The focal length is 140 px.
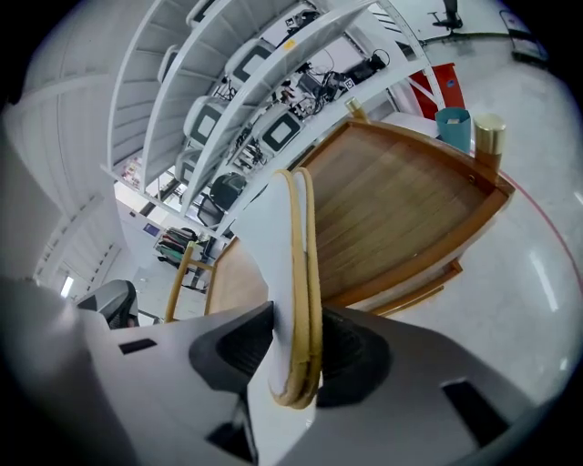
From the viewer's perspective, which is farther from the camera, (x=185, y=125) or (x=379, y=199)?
(x=185, y=125)

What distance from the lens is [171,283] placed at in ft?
8.838

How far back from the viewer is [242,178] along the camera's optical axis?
49.45 inches

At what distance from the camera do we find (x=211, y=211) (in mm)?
1534

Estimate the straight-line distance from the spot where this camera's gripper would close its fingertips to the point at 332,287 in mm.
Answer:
52

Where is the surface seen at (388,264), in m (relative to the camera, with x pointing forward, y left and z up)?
(0.095, -0.078, -0.021)

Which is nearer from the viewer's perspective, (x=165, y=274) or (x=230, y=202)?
(x=230, y=202)

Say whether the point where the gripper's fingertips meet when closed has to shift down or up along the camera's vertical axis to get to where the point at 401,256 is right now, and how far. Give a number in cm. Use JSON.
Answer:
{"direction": "up", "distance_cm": 3.9}

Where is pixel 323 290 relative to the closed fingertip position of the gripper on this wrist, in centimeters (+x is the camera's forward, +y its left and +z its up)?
(2.5, -4.1, -0.1)

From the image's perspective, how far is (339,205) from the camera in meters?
0.164

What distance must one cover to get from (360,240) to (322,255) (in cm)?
4.5

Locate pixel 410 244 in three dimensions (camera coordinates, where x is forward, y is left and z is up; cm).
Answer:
(8.7, -9.3, -0.5)

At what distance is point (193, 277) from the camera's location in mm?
3375

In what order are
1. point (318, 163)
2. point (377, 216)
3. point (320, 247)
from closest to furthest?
point (377, 216)
point (320, 247)
point (318, 163)

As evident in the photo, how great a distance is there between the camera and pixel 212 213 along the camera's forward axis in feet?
5.070

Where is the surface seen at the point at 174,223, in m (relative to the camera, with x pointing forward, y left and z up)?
(3.777, 3.844, 0.467)

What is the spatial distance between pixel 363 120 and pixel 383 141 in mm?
78

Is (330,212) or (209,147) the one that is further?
(209,147)

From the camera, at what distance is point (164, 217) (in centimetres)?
361.1

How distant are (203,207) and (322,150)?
1738 millimetres

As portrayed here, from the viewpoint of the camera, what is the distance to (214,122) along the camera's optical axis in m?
0.608

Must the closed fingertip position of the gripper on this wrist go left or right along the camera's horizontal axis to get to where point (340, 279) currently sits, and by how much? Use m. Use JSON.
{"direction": "right", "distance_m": 0.054}

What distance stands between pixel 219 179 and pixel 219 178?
0.012 metres

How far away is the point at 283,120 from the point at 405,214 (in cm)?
95.2

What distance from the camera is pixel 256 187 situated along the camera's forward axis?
880mm

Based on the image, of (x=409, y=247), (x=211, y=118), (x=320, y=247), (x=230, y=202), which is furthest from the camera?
(x=230, y=202)

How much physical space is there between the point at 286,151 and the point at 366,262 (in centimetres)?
88.2
